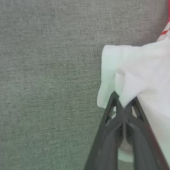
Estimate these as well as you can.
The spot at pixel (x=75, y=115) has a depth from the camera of 5 inches.
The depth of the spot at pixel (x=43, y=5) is 5 inches.
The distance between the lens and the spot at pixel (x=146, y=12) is 5 inches.
